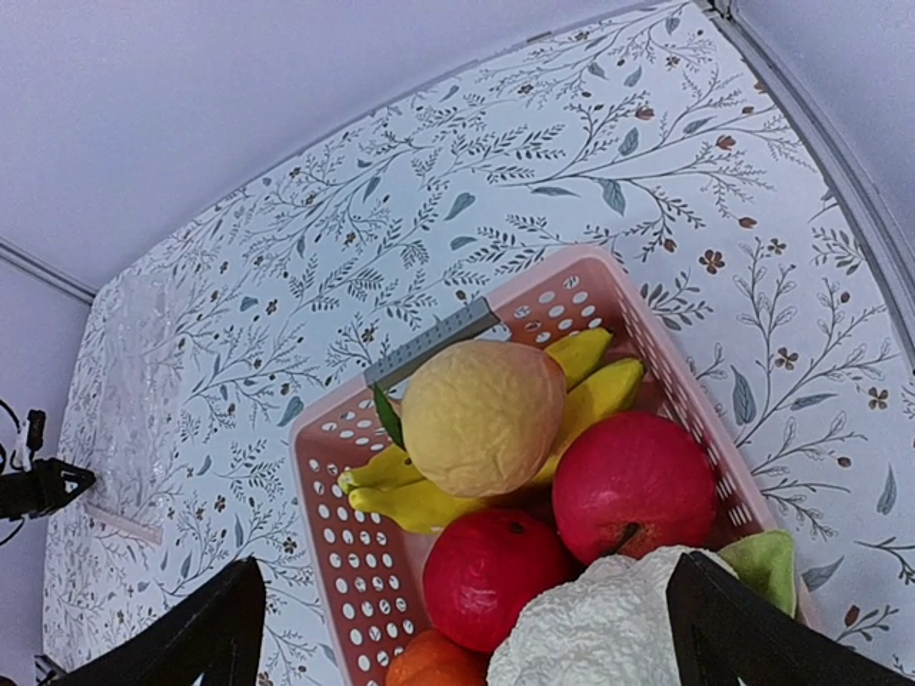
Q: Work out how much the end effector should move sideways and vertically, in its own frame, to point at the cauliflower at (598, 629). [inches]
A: 1.8 in right; 2.3 in down.
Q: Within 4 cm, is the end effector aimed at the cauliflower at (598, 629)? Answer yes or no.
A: no
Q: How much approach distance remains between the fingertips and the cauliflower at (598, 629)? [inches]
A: 0.8 in forward.
